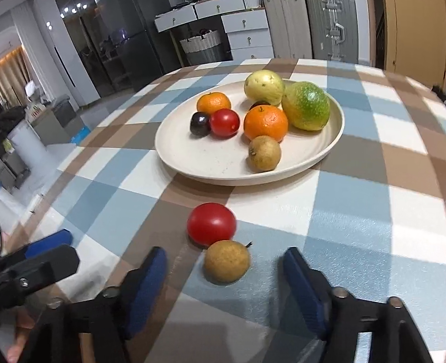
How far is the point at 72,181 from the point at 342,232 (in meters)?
0.347

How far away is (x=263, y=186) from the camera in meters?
0.171

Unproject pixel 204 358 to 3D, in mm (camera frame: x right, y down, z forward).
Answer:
(-11, 102, 90)

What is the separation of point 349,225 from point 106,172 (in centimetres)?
27.9

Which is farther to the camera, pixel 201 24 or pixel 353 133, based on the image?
pixel 201 24

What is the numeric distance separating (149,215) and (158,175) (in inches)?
1.99

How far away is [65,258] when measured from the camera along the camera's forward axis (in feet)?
0.302

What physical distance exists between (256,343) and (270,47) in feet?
5.746

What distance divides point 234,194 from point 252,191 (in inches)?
0.59

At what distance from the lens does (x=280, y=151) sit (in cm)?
16.4

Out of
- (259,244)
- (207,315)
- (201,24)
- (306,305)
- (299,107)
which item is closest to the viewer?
(306,305)

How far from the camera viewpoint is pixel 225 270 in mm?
109

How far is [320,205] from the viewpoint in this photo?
0.476ft

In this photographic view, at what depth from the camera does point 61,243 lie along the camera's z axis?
165 mm

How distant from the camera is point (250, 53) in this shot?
4.847 feet

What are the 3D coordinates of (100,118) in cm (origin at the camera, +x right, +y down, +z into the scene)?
(-149.7, -80.6, 217.2)

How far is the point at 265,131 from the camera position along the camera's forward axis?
18.1 centimetres

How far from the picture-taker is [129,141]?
0.957 feet

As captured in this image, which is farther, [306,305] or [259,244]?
[259,244]

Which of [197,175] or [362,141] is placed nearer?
[197,175]

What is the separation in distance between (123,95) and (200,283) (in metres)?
2.843

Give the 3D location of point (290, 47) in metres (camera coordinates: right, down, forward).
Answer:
(0.502, -1.032, 1.302)

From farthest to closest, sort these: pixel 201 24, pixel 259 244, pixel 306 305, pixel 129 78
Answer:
pixel 129 78
pixel 201 24
pixel 259 244
pixel 306 305
